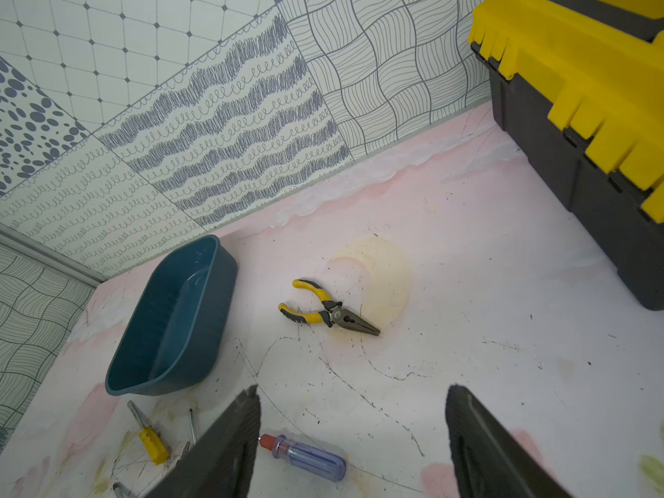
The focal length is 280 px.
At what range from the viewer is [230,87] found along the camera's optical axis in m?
0.488

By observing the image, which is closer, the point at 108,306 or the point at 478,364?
the point at 478,364

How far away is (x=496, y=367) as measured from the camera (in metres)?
0.259

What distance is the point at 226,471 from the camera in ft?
0.247

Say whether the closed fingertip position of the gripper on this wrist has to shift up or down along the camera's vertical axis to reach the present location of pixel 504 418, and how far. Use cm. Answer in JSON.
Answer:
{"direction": "down", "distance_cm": 8.9}

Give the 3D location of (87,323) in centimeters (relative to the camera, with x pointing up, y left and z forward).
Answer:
(-16.7, 58.7, 71.8)

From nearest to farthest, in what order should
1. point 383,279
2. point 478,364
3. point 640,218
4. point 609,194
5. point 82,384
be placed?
point 640,218 < point 609,194 < point 478,364 < point 383,279 < point 82,384

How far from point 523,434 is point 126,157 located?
0.739 meters

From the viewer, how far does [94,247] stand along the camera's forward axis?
768 millimetres

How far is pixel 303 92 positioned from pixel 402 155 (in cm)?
20.4

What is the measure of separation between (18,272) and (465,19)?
108.0 centimetres

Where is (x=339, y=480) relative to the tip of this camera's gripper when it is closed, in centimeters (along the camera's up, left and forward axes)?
(-15.2, -0.1, 16.9)

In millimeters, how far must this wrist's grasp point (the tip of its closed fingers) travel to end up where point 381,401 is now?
227

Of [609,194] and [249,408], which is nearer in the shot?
[249,408]

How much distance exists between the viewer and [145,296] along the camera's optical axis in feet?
1.723

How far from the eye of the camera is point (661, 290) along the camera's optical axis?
0.198 m

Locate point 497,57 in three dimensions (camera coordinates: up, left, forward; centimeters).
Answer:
(19.6, -18.3, 29.1)

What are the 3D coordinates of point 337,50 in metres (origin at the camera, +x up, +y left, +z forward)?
(0.301, -0.010, 0.448)

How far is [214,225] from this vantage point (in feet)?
2.348

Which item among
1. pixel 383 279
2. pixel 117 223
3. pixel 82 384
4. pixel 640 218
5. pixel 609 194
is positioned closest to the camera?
pixel 640 218

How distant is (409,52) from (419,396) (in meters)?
0.476

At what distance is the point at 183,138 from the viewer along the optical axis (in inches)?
21.78

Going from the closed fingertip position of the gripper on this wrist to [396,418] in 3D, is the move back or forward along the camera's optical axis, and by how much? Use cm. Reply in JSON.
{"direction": "forward", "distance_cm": 18.2}

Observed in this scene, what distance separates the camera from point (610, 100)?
6.82 inches

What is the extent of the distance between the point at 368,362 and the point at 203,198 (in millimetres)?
524

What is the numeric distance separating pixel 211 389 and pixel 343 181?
39.0cm

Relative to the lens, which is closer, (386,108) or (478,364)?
(478,364)
